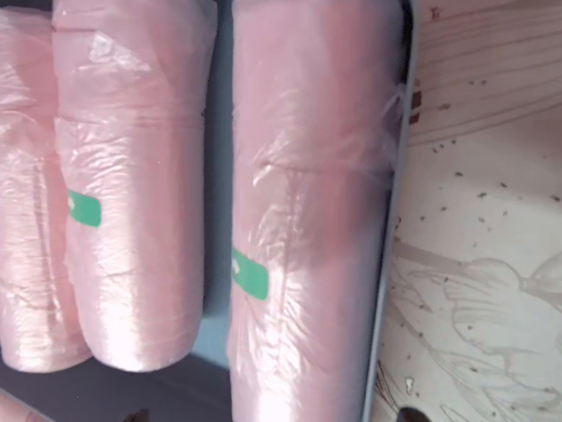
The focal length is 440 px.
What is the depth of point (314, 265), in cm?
12.0
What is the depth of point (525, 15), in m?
0.127
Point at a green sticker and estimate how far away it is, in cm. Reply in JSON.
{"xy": [250, 274], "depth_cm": 13.0}
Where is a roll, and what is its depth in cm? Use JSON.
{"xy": [133, 11], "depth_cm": 13.5}
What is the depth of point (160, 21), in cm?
13.8
